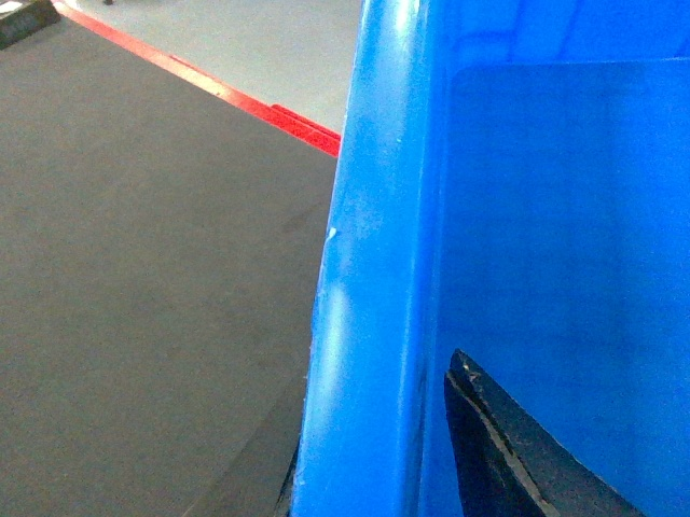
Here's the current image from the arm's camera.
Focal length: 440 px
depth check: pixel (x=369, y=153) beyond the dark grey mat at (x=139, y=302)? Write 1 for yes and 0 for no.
0
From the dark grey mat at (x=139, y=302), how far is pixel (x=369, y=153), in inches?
around 16.4 inches
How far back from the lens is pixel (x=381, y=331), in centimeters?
around 6.7 centimeters
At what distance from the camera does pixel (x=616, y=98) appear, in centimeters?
around 24.8 centimeters
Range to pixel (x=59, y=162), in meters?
around 0.606 meters
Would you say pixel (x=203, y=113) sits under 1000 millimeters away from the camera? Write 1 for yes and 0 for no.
1
